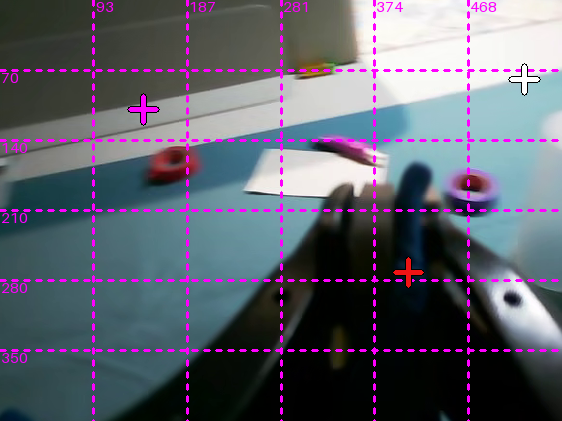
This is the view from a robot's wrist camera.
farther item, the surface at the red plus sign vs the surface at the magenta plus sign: the surface at the magenta plus sign
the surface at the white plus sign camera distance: 0.644m
